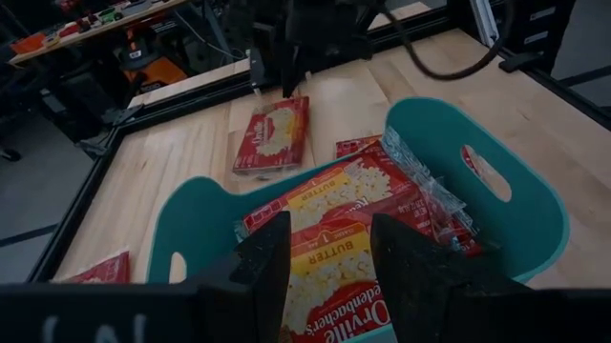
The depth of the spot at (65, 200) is 2211 millimetres.
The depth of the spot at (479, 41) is 544 millimetres.
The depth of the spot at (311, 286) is 227 millimetres.
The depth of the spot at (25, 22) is 3102 millimetres.
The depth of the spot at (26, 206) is 2296 millimetres.
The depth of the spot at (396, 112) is 299 millimetres.
